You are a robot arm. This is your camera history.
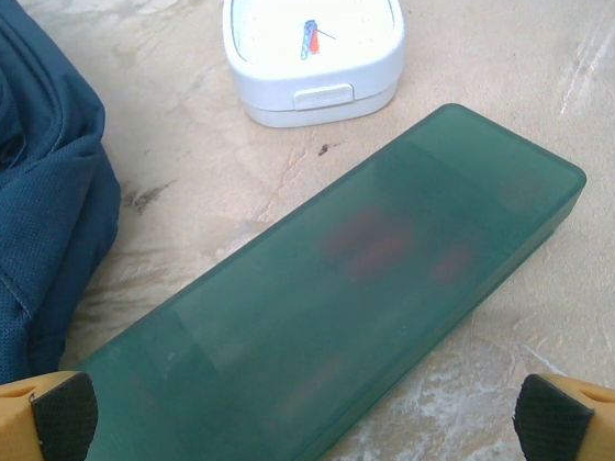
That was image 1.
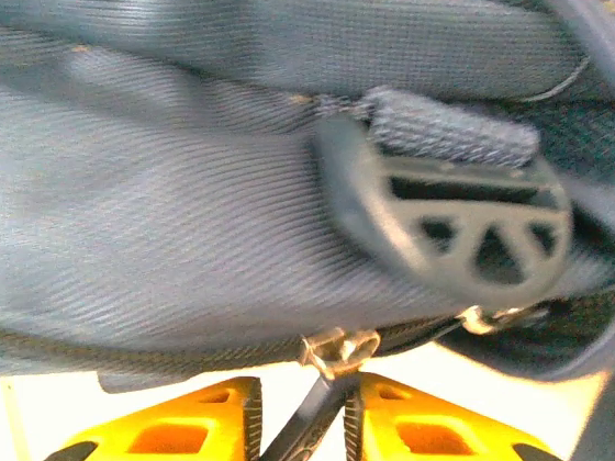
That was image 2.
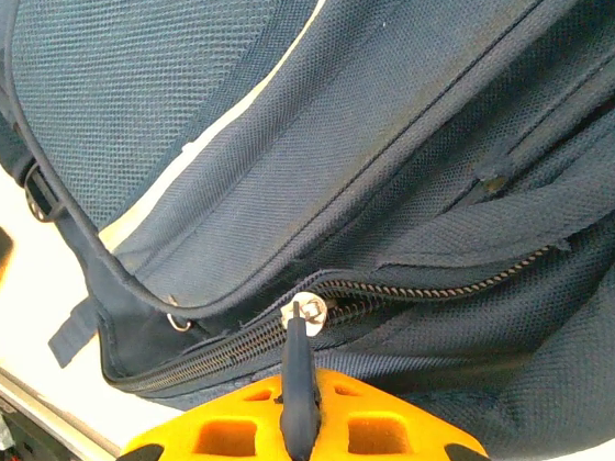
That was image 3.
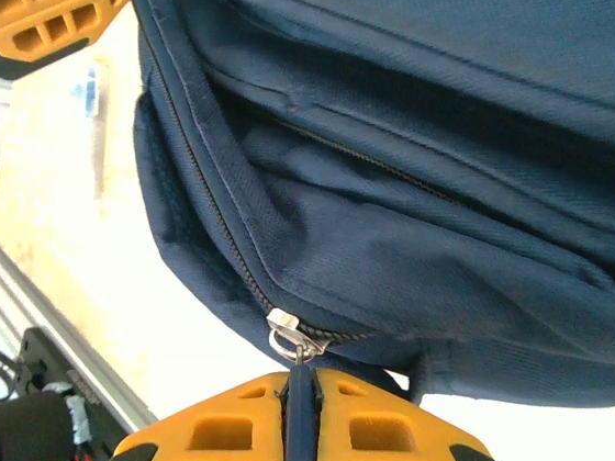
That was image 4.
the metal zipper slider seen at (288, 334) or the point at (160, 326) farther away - The point at (160, 326).
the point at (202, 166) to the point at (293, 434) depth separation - 4.9 cm.
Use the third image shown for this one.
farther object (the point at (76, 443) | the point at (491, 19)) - The point at (76, 443).
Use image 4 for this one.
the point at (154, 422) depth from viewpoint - 29.8 cm.
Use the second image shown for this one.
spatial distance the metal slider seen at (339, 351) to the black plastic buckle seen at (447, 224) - 2.7 cm.
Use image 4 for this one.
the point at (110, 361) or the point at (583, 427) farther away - The point at (110, 361).
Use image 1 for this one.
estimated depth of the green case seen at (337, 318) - 13.7 cm.
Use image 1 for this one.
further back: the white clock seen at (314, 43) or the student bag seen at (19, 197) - The white clock.
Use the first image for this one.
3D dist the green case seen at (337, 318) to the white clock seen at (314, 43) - 14.8 cm.
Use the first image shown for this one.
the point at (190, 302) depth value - 14.6 cm.
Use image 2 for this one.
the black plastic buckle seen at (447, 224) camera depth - 6.5 cm.
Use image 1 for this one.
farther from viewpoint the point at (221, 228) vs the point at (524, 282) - The point at (221, 228).
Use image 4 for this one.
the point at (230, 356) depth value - 25.8 cm.
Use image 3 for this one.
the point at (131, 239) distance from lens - 16.3 cm.
